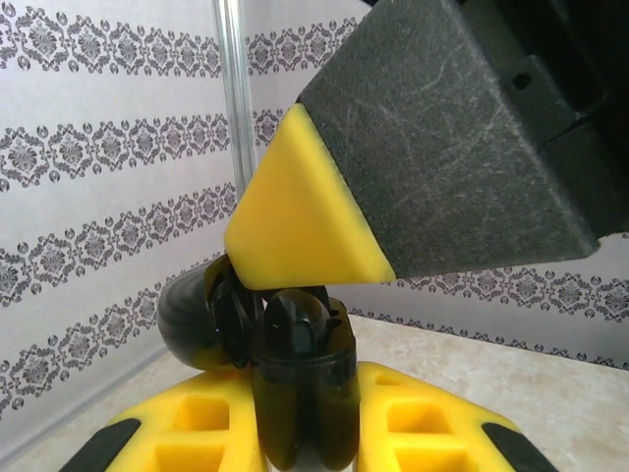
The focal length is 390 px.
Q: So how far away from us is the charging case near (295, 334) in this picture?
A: 6.7 cm.
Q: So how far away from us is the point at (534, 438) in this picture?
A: 43.6 cm.
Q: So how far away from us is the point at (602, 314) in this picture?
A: 58.2 cm.
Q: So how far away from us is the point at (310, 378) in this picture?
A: 6.3 cm.
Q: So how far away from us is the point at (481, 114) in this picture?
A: 6.0 cm.
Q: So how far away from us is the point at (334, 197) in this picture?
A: 6.6 cm.
